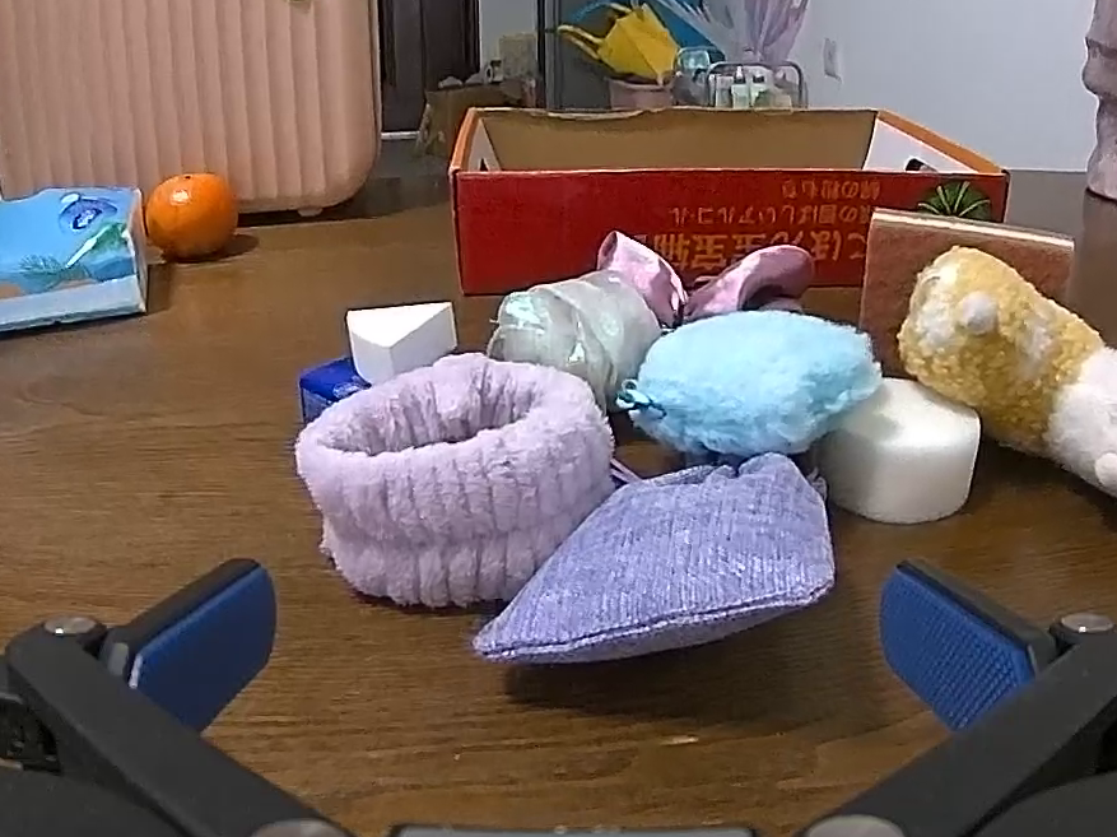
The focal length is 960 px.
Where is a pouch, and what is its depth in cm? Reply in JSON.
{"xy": [669, 565], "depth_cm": 23.2}
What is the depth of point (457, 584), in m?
0.279
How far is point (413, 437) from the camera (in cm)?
30.8
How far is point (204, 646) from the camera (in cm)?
11.3
